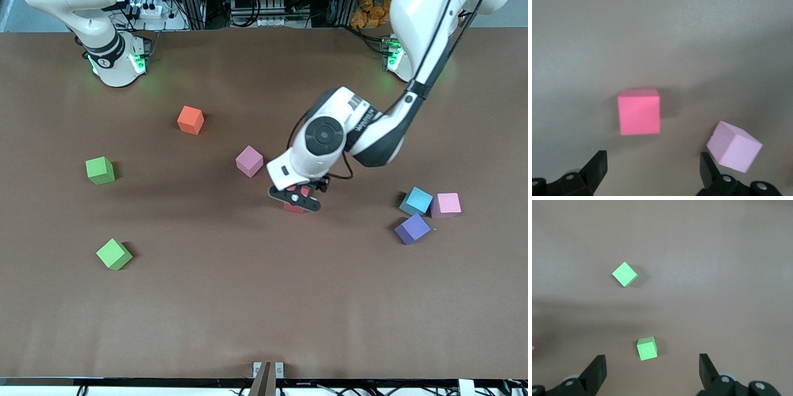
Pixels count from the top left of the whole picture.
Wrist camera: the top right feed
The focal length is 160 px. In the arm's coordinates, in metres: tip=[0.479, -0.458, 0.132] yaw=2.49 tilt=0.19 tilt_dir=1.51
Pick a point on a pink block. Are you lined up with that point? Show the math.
Pink block: at (734, 146)
Where the gripper would land: (651, 128)
Error right in the image ≈ 0.136 m
Error up in the image ≈ -0.041 m
Image right, in the arm's axes = (cos(yaw), sin(yaw)) = (cos(2.49), sin(2.49)) = (-0.795, 0.606)
Image up, in the arm's axes = (-sin(yaw), cos(yaw)) = (-0.606, -0.795)
Move = error right × image right + error up × image up = 0.136 × (-0.795, 0.606) + (-0.041) × (-0.606, -0.795) = (-0.083, 0.115) m
Goal = tip + move = (0.479, -0.458) + (-0.083, 0.115) = (0.396, -0.343) m
Distance to move = √((-0.083)² + 0.115²) = 0.142 m
Lined up (within 0.02 m)? 0.142 ≥ 0.02, so no
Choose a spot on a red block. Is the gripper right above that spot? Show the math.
Red block: at (639, 111)
Where the gripper would land: (651, 128)
Error right in the image ≈ -0.016 m
Error up in the image ≈ 0.028 m
Image right, in the arm's axes = (cos(yaw), sin(yaw)) = (cos(2.49), sin(2.49)) = (-0.795, 0.606)
Image up, in the arm's axes = (-sin(yaw), cos(yaw)) = (-0.606, -0.795)
Move = error right × image right + error up × image up = -0.016 × (-0.795, 0.606) + 0.028 × (-0.606, -0.795) = (-0.004, -0.032) m
Goal = tip + move = (0.479, -0.458) + (-0.004, -0.032) = (0.475, -0.490) m
Distance to move = √((-0.004)² + (-0.032)²) = 0.032 m
Lined up (within 0.02 m)? 0.032 ≥ 0.02, so no
